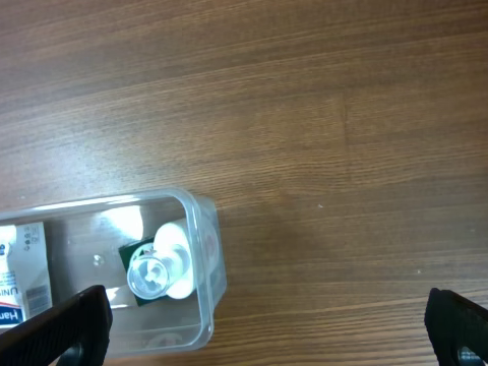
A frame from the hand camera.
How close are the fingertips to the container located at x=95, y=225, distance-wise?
0.349 m
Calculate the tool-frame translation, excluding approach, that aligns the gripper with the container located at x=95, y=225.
left by 0.209 m, down by 0.130 m
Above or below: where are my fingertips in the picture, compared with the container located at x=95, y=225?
below
